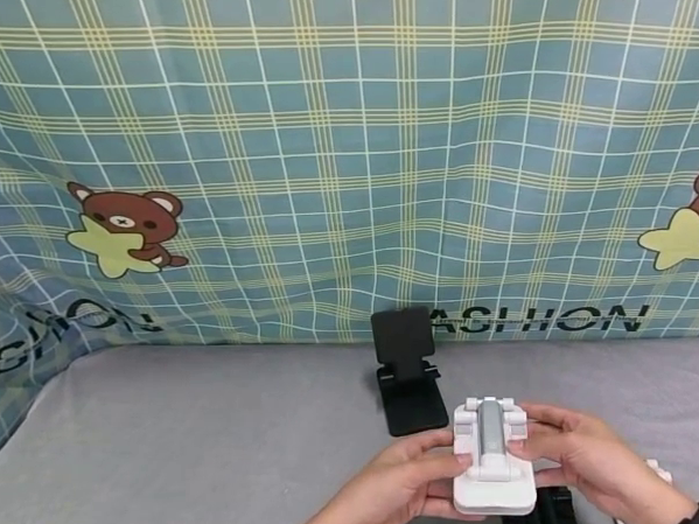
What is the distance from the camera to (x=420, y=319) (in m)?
0.62

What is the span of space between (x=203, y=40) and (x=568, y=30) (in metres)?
0.30

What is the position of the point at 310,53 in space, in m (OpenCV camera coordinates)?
(-0.031, -0.189, 0.455)

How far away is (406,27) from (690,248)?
0.41 metres

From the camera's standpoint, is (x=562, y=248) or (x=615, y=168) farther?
(x=562, y=248)

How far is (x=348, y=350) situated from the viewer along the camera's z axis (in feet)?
2.56

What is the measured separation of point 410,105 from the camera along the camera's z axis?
1.586 feet

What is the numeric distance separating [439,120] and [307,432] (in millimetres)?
412

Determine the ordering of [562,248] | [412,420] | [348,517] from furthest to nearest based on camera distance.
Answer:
[412,420] → [562,248] → [348,517]

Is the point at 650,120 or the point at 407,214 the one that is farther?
the point at 407,214

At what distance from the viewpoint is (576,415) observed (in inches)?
17.76

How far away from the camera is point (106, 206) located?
1.890 feet

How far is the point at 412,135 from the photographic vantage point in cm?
50.8

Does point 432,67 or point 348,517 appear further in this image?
point 432,67

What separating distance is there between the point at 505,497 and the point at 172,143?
1.421ft

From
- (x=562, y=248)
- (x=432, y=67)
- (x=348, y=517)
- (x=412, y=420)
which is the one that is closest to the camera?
(x=348, y=517)

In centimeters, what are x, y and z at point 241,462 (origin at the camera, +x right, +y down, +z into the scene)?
(-11.3, 23.9, 62.7)

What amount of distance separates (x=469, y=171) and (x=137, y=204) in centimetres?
32.7

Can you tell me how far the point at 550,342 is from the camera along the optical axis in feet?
2.38

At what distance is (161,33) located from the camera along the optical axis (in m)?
0.45

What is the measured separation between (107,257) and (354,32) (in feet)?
1.26

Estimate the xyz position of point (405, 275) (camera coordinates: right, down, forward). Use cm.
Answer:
(6.8, 1.8, 65.9)

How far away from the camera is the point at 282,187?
0.55 m
